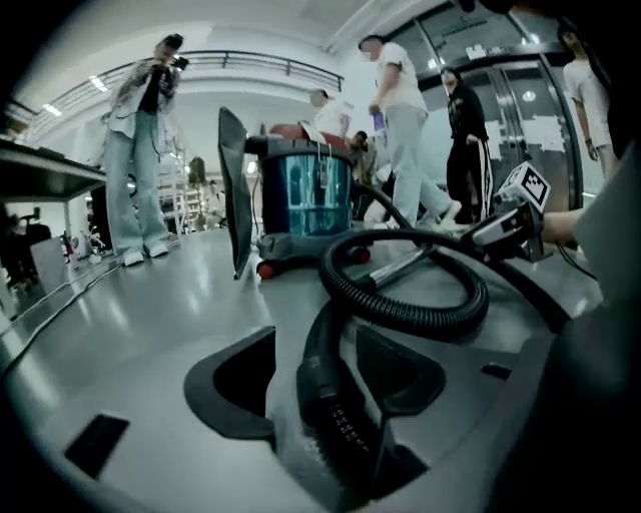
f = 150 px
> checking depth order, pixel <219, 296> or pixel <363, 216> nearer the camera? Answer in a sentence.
Of pixel <219, 296> and pixel <363, 216>, the camera is closer to pixel <219, 296>.
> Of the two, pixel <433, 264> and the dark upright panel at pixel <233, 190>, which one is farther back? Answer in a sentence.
Of pixel <433, 264> and the dark upright panel at pixel <233, 190>, the camera is farther from pixel <433, 264>.
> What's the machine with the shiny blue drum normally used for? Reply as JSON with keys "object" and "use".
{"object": "vacuum cleaner", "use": "sucking up dust and debris"}
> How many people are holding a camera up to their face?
One person is holding a camera up.
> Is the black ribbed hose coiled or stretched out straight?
The hose is coiled in a loop.
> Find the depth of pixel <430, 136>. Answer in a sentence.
The camera sees pixel <430, 136> at a depth of 1830mm.
